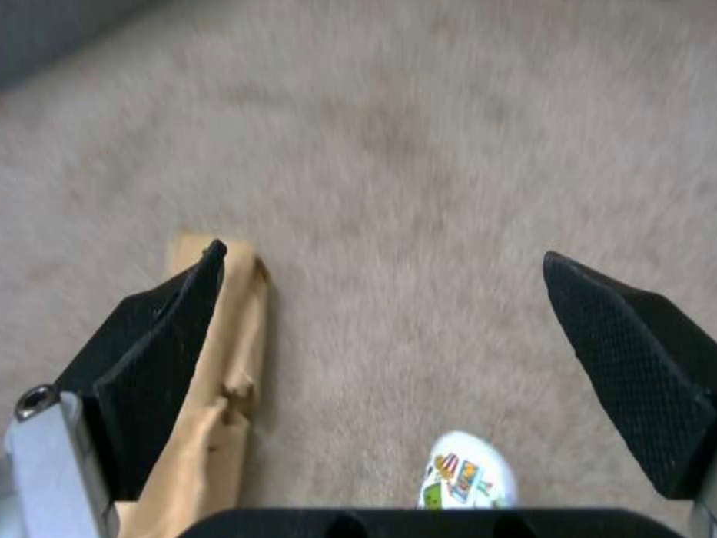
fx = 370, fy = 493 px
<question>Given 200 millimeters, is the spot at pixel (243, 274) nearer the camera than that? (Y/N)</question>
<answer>N</answer>
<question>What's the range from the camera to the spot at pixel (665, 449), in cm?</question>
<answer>roughly 8 centimeters</answer>
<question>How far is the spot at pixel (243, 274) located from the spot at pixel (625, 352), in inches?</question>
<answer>roughly 9 inches</answer>
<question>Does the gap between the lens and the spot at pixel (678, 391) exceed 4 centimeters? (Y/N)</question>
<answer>Y</answer>
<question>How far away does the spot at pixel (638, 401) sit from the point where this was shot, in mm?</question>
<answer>roughly 82 millimeters</answer>
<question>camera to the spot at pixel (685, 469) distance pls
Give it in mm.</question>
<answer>roughly 72 millimeters</answer>
